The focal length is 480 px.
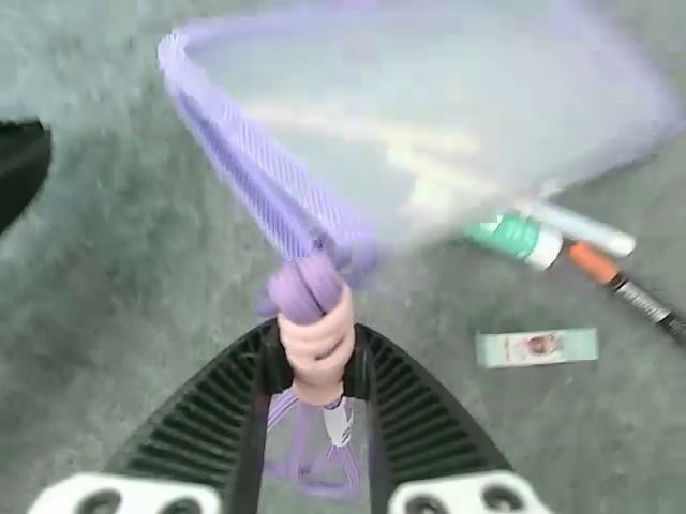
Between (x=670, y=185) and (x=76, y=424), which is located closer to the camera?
(x=76, y=424)

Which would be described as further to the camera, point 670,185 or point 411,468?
point 670,185

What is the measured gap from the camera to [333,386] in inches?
4.90

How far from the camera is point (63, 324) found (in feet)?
0.79

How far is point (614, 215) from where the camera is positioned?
0.881 ft

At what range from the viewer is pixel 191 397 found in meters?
0.10

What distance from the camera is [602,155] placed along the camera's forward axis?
0.27 meters

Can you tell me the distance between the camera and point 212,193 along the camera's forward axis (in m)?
0.25

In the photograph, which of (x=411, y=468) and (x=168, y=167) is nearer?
(x=411, y=468)

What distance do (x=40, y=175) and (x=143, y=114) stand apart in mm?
69

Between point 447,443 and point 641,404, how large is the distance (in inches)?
8.74

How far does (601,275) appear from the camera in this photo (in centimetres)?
25.8

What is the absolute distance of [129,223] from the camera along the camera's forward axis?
24.8 centimetres

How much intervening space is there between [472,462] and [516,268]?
0.625 feet

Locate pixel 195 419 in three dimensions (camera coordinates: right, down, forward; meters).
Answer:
(-0.030, 0.031, 0.092)

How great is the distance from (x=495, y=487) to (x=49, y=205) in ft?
0.83

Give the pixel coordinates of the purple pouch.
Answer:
(429, 119)

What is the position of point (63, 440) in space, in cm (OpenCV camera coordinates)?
(-14.1, 8.9, 23.5)
